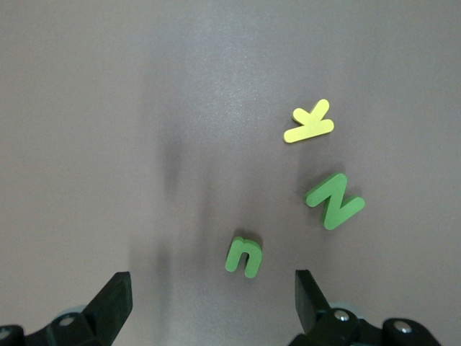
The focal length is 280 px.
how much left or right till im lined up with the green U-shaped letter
0.017 metres to the right
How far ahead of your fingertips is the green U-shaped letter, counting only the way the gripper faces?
0.031 metres
